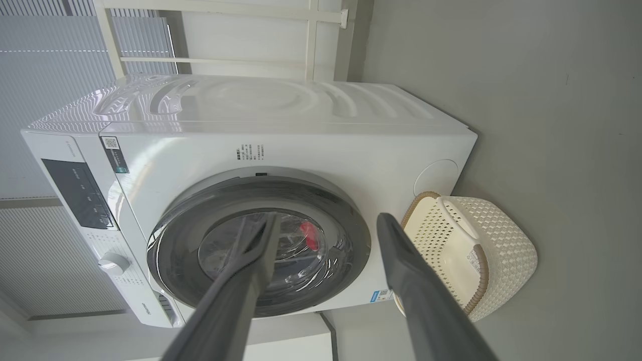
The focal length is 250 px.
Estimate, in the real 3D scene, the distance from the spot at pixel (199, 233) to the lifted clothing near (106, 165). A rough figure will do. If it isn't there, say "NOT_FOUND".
NOT_FOUND
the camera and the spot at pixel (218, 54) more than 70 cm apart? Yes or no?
yes
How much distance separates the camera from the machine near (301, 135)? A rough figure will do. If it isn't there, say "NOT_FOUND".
41 cm
